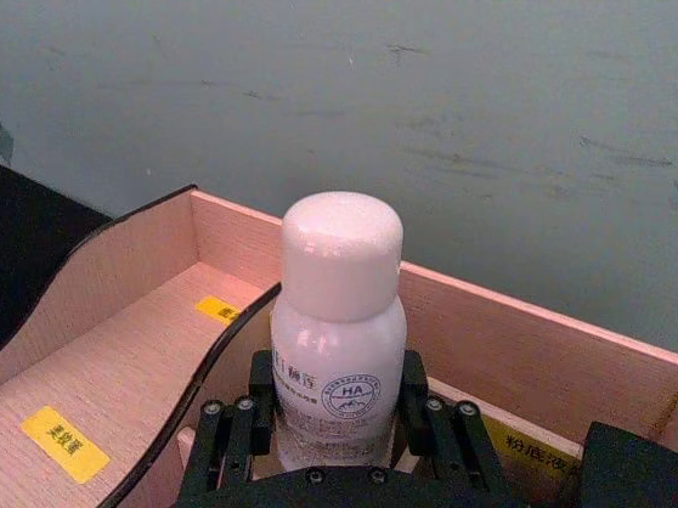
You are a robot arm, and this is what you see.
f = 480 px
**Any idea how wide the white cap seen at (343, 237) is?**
3 centimetres

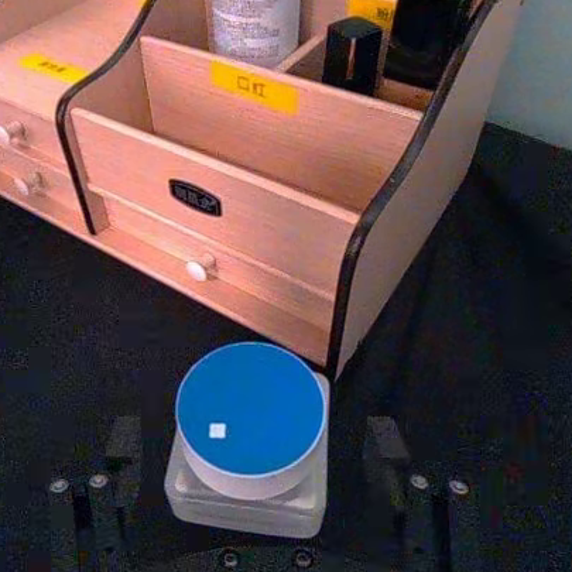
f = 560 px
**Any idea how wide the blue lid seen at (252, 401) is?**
5 centimetres

